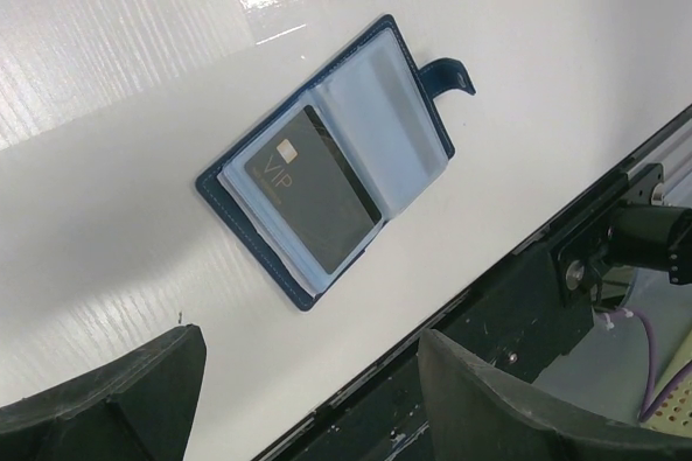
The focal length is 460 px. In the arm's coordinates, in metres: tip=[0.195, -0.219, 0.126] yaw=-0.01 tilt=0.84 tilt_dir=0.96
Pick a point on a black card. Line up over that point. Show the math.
Black card: pixel (301, 169)
Where the gripper would land: (198, 271)
Offset right in the picture ≈ 0.058 m
Offset up in the picture ≈ 0.055 m
Picture right, in the arm's axes = (cos(yaw), sin(yaw)) = (cos(-0.01), sin(-0.01)) = (1.000, -0.010)
Picture up, in the arm's axes = (-sin(yaw), cos(yaw)) = (0.010, 1.000)
Move = offset right × picture right + offset up × picture up = 0.058 × (1.000, -0.010) + 0.055 × (0.010, 1.000) = (0.059, 0.054) m
Target = tip + move = (0.195, -0.219) + (0.059, 0.054) = (0.254, -0.165) m
Distance to move = √(0.059² + 0.054²) = 0.080 m
Already lined up (within 0.02 m)? 0.080 ≥ 0.02, so no
